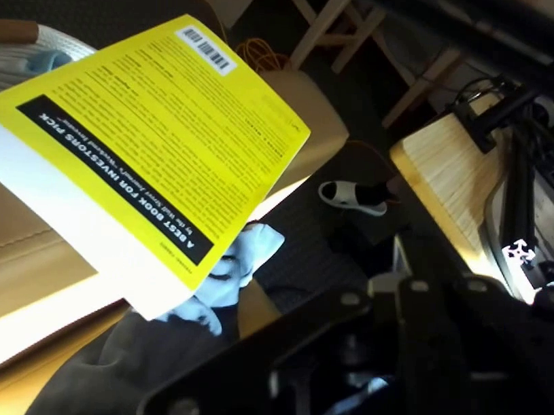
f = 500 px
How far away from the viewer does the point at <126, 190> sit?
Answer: 278 mm.
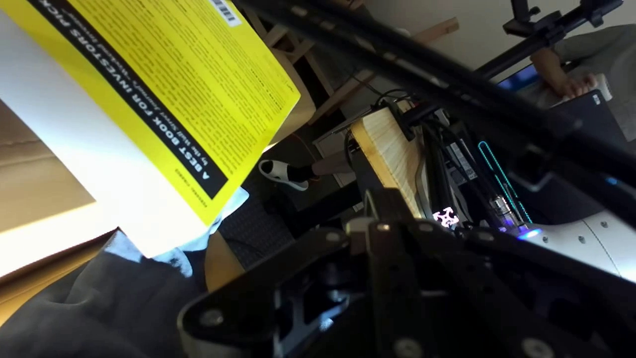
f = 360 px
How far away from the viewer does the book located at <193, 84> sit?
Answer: 213 mm.
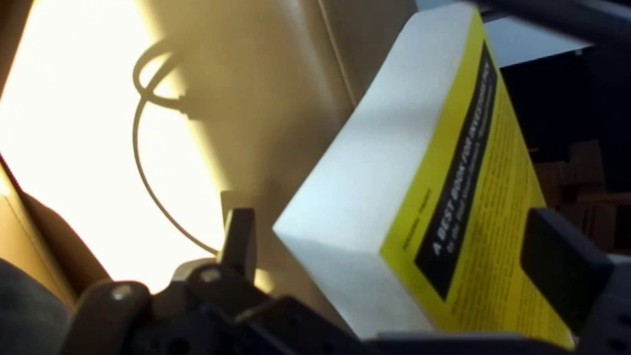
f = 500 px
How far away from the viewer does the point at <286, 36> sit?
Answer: 186 mm.
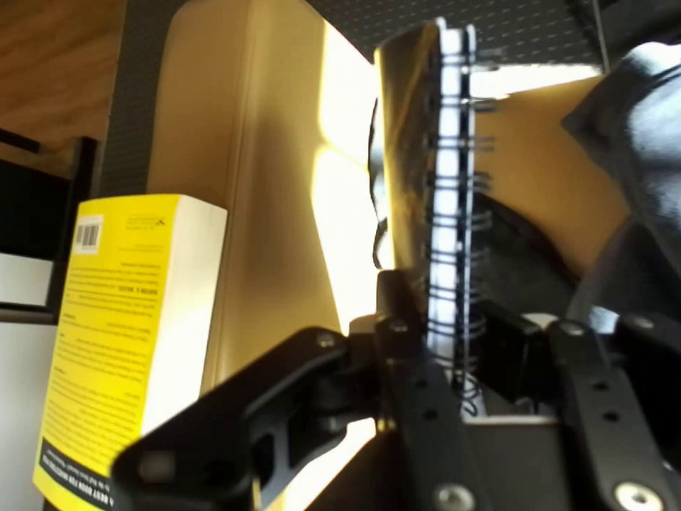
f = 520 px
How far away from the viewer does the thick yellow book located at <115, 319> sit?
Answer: 325 mm.
